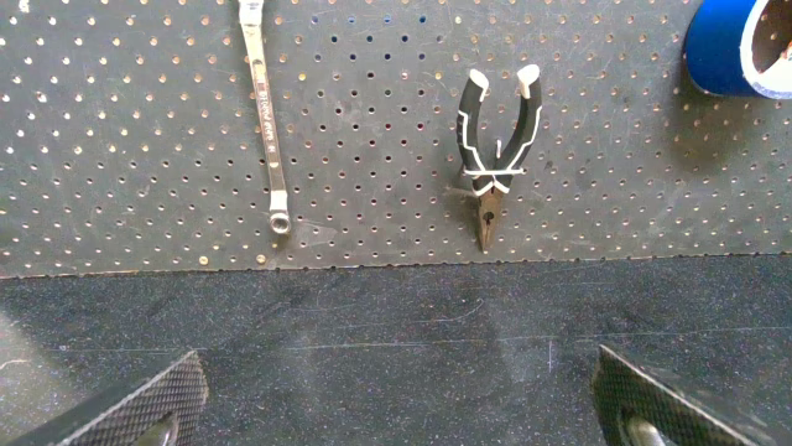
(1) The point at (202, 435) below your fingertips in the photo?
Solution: yes
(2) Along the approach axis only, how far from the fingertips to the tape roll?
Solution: 9.1 in
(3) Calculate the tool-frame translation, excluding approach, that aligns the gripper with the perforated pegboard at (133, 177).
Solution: 8.9 in to the left; 1.5 in down
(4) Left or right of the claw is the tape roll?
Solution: right
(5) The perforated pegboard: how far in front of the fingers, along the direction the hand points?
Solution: 9.0 in
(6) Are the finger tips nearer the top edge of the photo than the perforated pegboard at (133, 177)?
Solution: no
